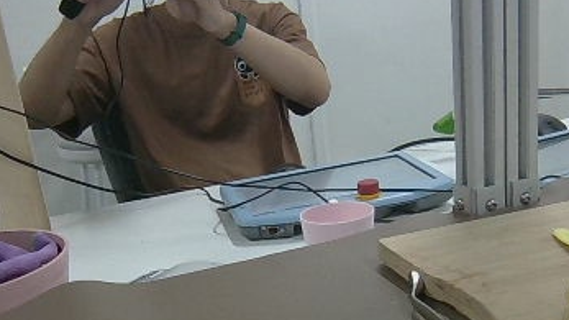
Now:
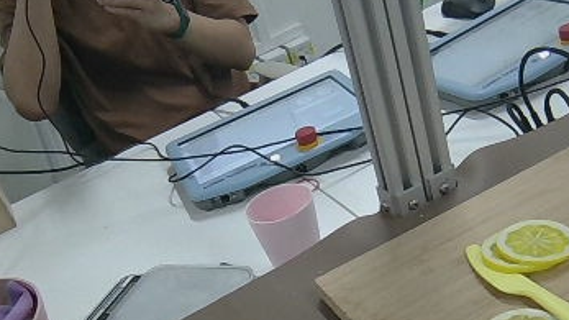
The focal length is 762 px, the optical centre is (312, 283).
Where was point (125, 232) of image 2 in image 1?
[162, 246]
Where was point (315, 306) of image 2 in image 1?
[373, 268]
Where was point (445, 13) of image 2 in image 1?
hidden
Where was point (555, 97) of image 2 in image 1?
out of view
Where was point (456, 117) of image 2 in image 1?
hidden
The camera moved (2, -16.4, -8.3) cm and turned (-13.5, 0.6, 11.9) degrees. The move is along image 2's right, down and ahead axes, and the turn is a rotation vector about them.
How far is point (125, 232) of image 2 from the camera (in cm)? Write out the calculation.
Match in image 1: (162, 246)
Lens distortion: small
Without the rotation = (162, 246) rotated by (13.5, -0.6, -11.9) degrees = (125, 96)
Parallax in y = 96 − 232 = -136 px
Pixels from centre = 96 − 283 = -187 px
Depth = (focal length × move down − pixels from centre × move ahead) / parallax = (762 × (-16.4) − (-187) × (-8.3)) / (-136) = (-12496.8 − 1552.1) / (-136) = -14048.9 / (-136) = 103.3 cm
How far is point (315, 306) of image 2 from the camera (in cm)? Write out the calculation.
Match in image 1: (373, 268)
Lens distortion: small
Without the rotation = (373, 268) rotated by (13.5, -0.6, -11.9) degrees = (343, 73)
Parallax in y = 73 − 306 = -233 px
Pixels from centre = 73 − 283 = -210 px
Depth = (focal length × move down − pixels from centre × move ahead) / parallax = (762 × (-16.4) − (-210) × (-8.3)) / (-233) = (-12496.8 − 1743) / (-233) = -14239.8 / (-233) = 61.1 cm
